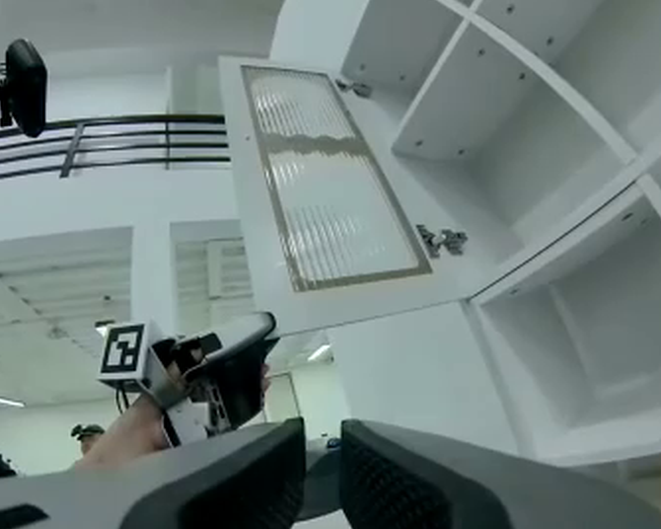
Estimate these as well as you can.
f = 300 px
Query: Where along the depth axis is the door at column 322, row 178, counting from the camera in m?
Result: Approximately 0.47 m
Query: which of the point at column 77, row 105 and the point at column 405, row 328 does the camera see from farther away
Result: The point at column 77, row 105
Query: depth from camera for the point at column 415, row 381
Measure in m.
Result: Approximately 0.98 m
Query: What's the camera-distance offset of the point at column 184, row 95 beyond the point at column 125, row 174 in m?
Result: Approximately 1.61 m
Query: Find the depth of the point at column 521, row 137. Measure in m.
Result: Approximately 0.54 m
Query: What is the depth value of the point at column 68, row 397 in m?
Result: Approximately 4.02 m
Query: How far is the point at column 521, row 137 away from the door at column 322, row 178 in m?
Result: Approximately 0.44 m
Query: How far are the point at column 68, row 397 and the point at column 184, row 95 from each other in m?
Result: Approximately 5.51 m
